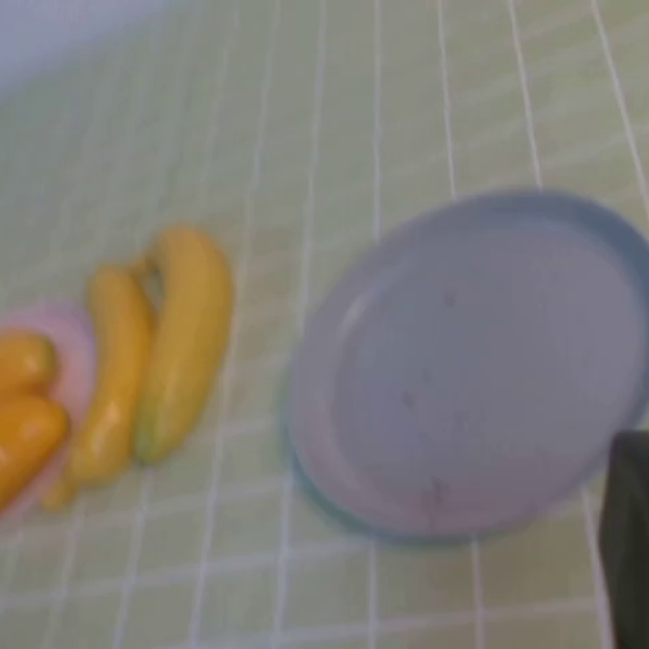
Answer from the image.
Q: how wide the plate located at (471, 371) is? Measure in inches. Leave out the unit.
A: 7.5
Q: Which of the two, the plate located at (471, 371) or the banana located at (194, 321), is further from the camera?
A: banana
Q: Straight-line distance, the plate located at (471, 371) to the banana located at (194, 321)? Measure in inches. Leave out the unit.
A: 7.1
